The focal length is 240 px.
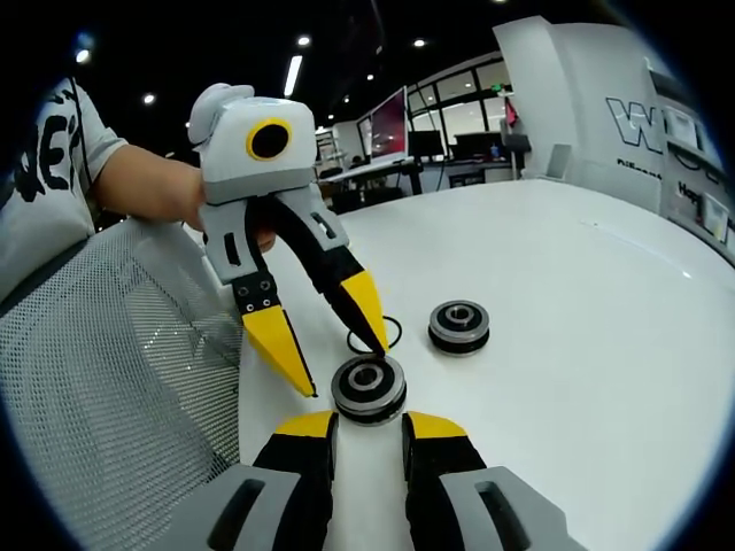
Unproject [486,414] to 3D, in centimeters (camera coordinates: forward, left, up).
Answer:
(11.0, -6.4, -6.8)

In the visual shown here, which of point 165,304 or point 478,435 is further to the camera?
point 165,304

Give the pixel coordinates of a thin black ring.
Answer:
(400, 334)

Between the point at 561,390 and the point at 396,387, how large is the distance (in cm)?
10.3

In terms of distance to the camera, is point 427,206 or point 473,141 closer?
point 427,206

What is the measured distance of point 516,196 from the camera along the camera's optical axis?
535mm

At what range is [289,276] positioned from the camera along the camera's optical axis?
326 mm

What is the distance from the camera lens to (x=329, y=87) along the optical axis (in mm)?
2925

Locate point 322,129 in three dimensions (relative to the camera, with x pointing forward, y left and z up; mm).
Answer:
(4298, 1030, 3485)

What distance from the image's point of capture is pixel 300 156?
0.134m

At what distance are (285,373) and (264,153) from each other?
0.408 feet

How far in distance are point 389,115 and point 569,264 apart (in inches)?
28.84

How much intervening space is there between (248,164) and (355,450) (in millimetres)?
170

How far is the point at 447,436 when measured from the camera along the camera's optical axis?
0.233ft

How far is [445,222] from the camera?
16.10 inches

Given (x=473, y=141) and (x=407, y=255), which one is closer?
(x=407, y=255)

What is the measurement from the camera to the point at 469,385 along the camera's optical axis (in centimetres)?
13.0

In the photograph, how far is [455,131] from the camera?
321.1cm
